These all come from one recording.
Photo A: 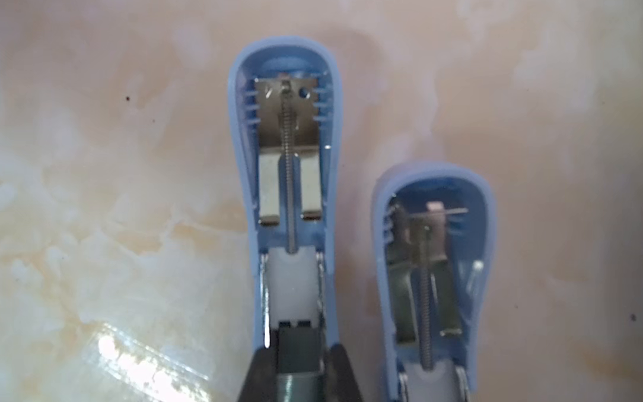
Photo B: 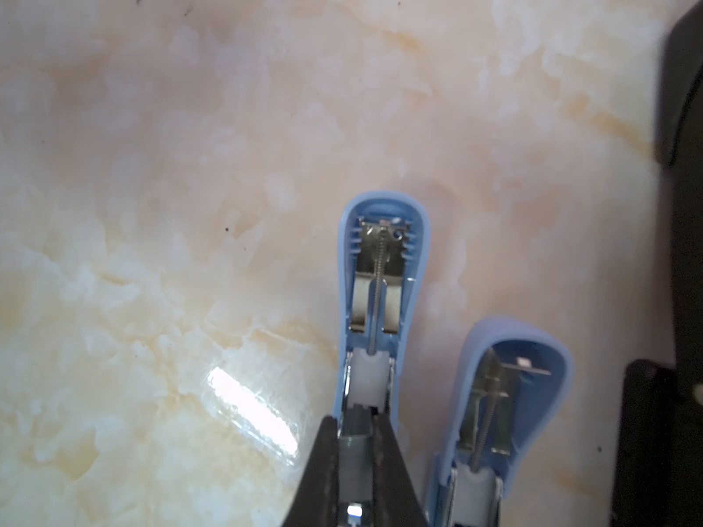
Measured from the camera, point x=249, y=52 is 137 mm away.
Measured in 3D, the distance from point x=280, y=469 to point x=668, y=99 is 211 mm.
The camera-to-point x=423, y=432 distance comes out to 116 mm.
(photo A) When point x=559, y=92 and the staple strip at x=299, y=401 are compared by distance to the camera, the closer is the staple strip at x=299, y=401.
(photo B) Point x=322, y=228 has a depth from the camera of 127 mm.
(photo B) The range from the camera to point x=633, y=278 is 117 mm.
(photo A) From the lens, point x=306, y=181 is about 108 mm away.
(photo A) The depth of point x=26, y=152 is 125 mm.
